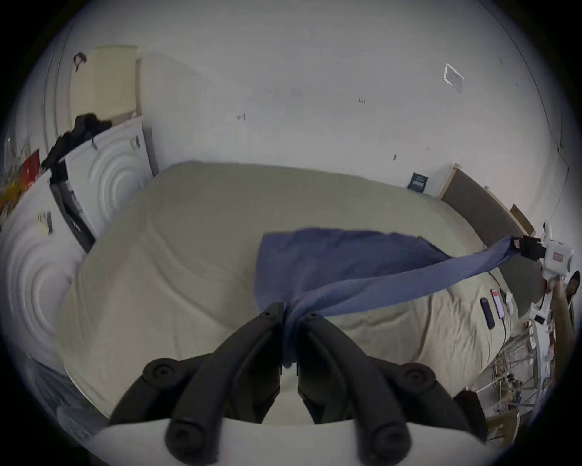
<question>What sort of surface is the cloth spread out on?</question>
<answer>A bed with a beige cover</answer>
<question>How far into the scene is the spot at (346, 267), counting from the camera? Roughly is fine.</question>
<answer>42 cm</answer>
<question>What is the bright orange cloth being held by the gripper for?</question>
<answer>The cloth is blue, not orange; its purpose isn't clear.</answer>
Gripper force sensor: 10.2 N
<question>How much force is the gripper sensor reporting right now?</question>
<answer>10.2 N</answer>
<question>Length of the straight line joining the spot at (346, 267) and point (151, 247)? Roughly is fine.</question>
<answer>55 cm</answer>
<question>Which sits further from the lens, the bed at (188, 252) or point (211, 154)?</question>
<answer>point (211, 154)</answer>
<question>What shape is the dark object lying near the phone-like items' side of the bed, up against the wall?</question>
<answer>The small dark object by the wall looks roughly rectangular.</answer>
